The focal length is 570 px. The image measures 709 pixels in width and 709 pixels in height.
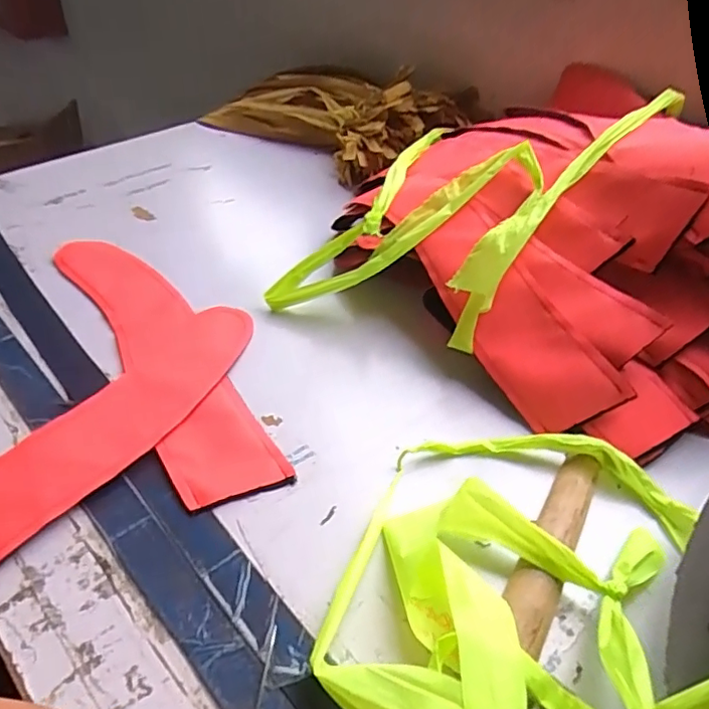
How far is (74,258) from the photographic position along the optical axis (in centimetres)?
72.2

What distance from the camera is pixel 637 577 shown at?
43.7cm

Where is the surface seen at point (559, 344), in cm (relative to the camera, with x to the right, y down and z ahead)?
(19.7, -1.0, 55.2)

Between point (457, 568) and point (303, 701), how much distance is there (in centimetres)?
13.6

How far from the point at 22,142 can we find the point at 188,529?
5.220ft

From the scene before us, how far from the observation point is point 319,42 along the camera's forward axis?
101.6cm

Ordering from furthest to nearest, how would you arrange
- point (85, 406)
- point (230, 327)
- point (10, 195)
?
1. point (10, 195)
2. point (230, 327)
3. point (85, 406)

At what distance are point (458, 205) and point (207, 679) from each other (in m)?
0.506

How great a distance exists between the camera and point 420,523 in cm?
46.0

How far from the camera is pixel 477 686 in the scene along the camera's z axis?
34.4cm

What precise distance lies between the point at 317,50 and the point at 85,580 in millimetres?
950

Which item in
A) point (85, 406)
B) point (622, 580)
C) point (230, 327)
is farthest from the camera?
point (230, 327)

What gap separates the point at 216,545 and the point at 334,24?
915 millimetres

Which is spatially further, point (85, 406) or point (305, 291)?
point (305, 291)

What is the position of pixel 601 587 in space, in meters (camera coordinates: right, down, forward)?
(0.183, 0.173, 0.425)

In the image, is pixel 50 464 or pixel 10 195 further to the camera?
pixel 10 195

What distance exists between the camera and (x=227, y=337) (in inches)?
23.87

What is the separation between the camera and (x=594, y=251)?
579mm

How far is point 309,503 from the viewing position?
49.3 centimetres

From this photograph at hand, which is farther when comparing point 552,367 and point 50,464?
point 552,367

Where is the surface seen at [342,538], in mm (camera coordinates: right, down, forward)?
(-10, 150, 469)

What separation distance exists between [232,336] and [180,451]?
5.60 inches

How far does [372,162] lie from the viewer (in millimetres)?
870
